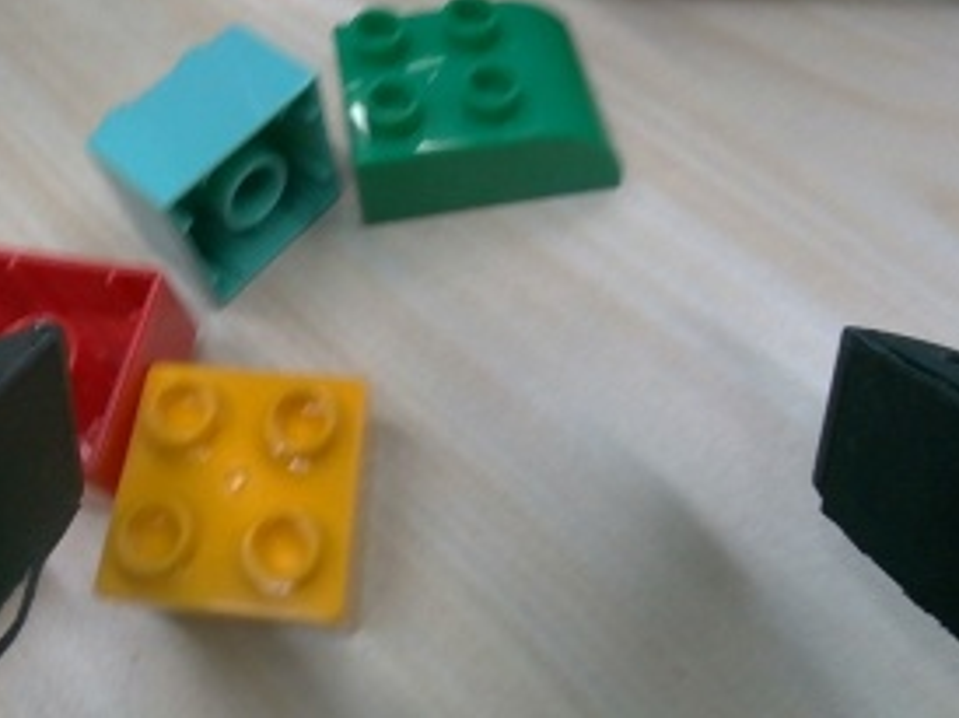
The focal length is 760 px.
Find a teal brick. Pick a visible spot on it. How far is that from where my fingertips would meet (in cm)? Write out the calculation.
Where the fingertips would meet: pixel (436, 341), depth: about 11.2 cm
Teal brick: pixel (218, 162), depth: about 11.0 cm
Ahead = object depth - fingertip depth = 11.0 - 11.2 = -0.2 cm
Right of the fingertips: about -3.2 cm
Down from the fingertips: about -2.6 cm
Total distance = sqrt(ahead^2 + right^2 + down^2) = sqrt((-0.2)^2 + (-3.2)^2 + (-2.6)^2) = 4.1 cm
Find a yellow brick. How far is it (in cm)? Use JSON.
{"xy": [239, 499], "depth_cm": 9.8}
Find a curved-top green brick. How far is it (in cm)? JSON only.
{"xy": [470, 113], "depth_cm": 12.3}
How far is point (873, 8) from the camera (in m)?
0.16
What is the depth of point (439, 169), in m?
0.13
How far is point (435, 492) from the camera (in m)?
0.12
